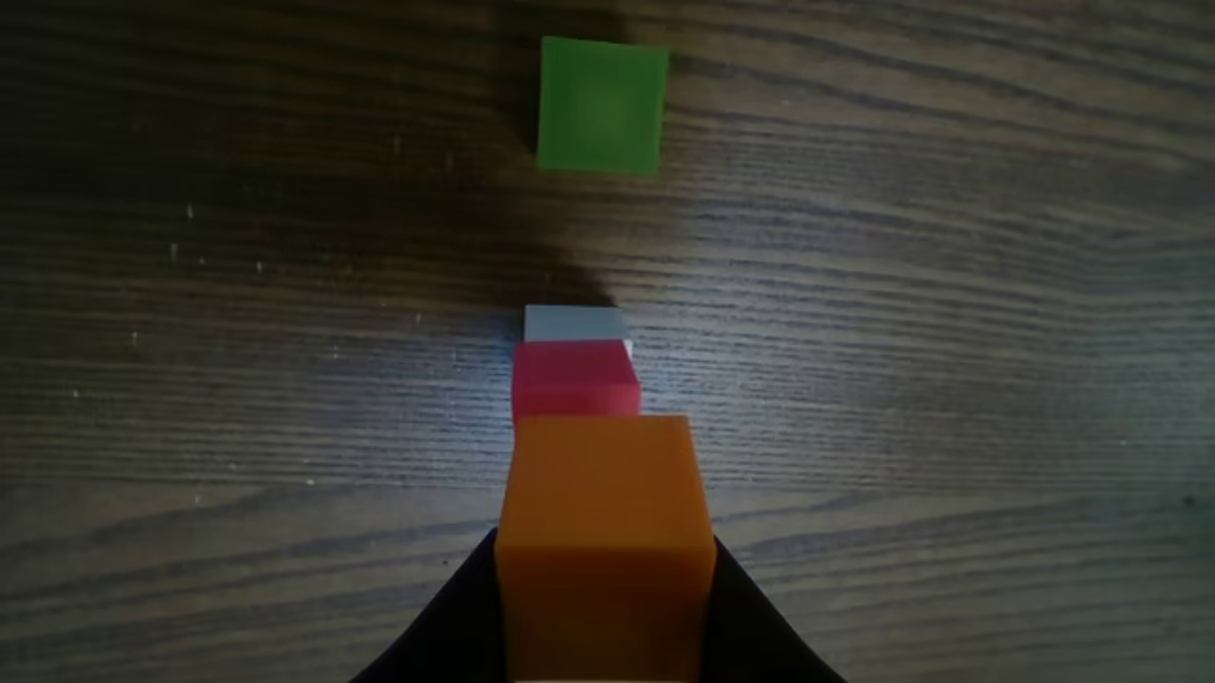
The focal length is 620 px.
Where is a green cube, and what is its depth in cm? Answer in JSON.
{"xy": [602, 105], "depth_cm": 12.7}
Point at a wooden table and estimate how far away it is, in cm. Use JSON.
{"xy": [950, 380], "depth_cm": 18.9}
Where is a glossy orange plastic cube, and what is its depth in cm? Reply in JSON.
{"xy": [606, 541], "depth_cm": 7.4}
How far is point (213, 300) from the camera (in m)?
0.159
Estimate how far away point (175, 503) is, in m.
0.177
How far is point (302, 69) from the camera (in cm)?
14.3
